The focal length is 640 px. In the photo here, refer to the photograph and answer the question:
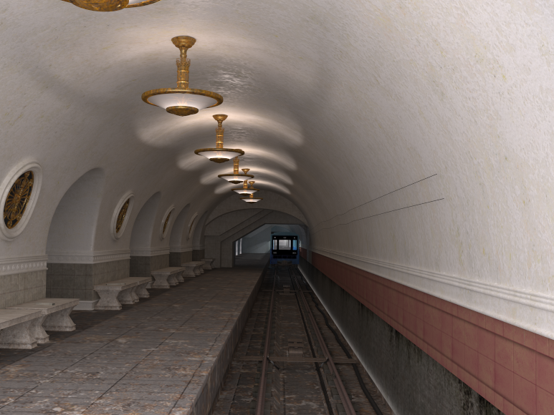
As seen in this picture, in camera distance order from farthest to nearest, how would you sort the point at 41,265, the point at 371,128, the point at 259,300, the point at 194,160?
the point at 259,300
the point at 194,160
the point at 41,265
the point at 371,128

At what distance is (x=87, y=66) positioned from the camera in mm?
7920

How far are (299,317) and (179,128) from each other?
10750 mm

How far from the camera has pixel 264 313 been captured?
21.8 meters

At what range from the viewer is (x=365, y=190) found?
1052 centimetres

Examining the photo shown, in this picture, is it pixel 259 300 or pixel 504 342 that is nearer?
pixel 504 342

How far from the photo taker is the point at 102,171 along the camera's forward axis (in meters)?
12.2

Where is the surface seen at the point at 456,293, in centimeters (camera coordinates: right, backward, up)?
(166, -598, -80)

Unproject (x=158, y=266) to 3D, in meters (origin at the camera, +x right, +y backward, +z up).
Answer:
(-3.86, -20.58, -1.93)

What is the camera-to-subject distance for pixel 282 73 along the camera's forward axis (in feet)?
27.8

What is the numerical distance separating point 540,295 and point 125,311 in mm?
10286

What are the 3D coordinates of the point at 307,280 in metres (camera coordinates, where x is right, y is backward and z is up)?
(1.87, -38.82, -4.48)

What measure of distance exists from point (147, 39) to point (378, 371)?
271 inches

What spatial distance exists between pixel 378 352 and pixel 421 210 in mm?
4897

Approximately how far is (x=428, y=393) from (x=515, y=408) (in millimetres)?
3099

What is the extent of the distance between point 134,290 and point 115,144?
4666mm

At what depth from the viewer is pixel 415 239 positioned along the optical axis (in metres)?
7.67

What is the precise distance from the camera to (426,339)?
719cm

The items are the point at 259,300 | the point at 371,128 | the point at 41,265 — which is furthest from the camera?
the point at 259,300

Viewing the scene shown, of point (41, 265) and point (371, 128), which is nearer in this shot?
point (371, 128)

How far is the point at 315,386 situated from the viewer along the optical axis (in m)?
11.7

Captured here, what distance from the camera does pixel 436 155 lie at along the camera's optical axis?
586cm

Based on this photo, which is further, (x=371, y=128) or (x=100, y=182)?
(x=100, y=182)
